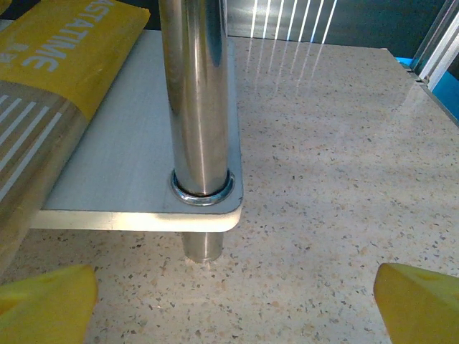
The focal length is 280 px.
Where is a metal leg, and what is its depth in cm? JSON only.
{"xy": [193, 24], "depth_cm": 7.5}
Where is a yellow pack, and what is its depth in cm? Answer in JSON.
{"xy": [67, 48], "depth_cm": 16.2}
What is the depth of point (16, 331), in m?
0.061
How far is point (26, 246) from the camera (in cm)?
17.4
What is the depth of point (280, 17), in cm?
40.0
